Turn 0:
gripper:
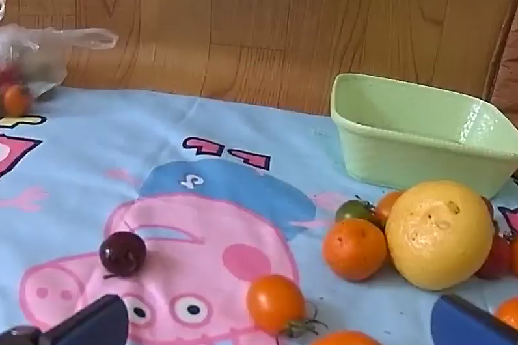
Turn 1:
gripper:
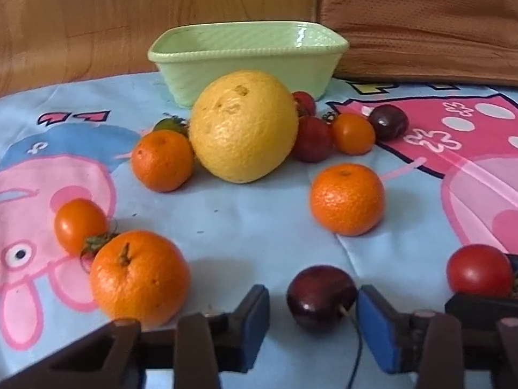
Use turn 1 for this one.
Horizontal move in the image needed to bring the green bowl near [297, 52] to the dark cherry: right.
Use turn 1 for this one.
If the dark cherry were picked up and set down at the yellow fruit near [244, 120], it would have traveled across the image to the left.
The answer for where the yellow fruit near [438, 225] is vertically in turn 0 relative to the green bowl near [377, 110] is down.
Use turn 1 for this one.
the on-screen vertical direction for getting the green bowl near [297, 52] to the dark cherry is down
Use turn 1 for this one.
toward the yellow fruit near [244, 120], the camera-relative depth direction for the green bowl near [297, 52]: closer
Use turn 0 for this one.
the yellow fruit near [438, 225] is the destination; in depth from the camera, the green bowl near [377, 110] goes closer
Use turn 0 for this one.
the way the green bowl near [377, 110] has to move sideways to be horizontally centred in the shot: left.
